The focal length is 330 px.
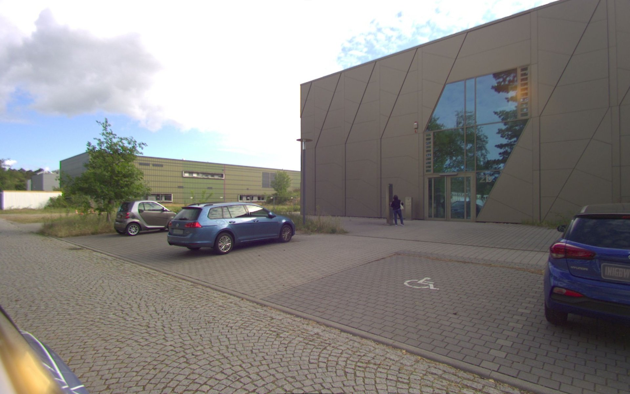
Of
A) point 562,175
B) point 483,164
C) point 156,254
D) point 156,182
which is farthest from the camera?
point 156,182

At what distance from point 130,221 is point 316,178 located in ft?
42.4

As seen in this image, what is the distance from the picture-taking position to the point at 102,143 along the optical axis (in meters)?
17.6

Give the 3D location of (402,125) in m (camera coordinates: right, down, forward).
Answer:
(5.50, -4.11, 19.60)

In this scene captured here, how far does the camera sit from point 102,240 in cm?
1360

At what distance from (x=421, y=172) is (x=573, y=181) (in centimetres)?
681

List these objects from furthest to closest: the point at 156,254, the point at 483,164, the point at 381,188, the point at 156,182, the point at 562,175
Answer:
the point at 156,182 > the point at 483,164 > the point at 381,188 > the point at 562,175 > the point at 156,254

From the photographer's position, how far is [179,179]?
242 feet

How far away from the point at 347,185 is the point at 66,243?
15.5 m

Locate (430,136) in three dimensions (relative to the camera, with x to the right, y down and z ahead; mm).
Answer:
(6811, -3240, 18509)

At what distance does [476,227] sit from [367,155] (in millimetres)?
8398

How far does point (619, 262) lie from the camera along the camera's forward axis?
11.3 ft

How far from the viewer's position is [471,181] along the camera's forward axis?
17.0 metres

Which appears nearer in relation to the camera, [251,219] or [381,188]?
[251,219]

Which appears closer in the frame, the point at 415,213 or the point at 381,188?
the point at 415,213

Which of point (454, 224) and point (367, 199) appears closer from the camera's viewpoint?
point (454, 224)

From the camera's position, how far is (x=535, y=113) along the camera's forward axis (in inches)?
597

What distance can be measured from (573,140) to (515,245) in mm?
7887

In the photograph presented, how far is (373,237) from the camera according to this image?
12.4 meters

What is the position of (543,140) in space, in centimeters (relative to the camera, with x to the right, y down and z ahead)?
(1071, -247, 1500)

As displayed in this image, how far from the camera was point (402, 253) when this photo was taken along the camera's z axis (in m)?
9.03

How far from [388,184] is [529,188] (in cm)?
642

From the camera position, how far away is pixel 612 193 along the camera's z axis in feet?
44.0
